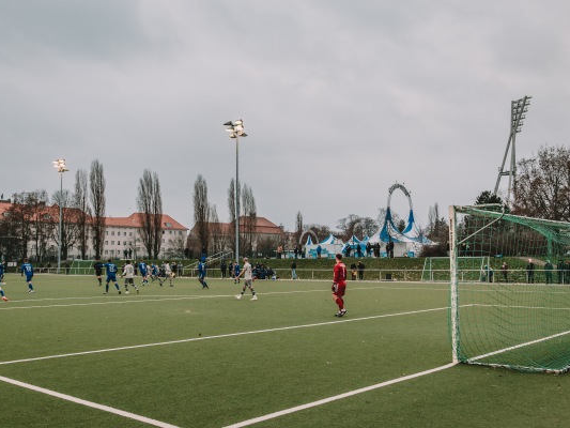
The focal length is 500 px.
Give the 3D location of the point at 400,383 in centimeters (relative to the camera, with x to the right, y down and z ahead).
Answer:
(159, 234, 696)

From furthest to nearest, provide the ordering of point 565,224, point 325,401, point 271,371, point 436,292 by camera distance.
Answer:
point 436,292 → point 565,224 → point 271,371 → point 325,401

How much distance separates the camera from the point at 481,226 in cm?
991

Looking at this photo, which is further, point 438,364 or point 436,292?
point 436,292

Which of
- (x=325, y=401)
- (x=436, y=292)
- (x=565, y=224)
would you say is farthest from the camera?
(x=436, y=292)

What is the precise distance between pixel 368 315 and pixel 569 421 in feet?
34.6

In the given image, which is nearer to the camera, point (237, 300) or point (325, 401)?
point (325, 401)

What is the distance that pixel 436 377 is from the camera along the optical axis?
7.37 m

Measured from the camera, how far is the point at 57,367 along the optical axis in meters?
8.07

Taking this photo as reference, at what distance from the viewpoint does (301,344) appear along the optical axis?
10343 mm

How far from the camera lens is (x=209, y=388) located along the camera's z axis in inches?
263

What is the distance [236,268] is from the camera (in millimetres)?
38220

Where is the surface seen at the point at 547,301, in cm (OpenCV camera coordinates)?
(1013, 338, 1963)

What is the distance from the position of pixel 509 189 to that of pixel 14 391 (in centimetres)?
4731

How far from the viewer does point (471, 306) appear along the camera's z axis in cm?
1831

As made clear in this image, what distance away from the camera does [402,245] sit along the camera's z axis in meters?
53.9

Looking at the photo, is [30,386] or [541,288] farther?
[541,288]

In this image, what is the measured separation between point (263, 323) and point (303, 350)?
14.2ft

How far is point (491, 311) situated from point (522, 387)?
10.6 meters

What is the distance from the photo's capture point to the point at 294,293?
26310 mm

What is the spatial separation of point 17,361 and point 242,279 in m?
34.8

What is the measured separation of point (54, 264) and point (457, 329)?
7295 centimetres

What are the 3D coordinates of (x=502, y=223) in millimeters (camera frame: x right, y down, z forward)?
(5633, 237, 13144)
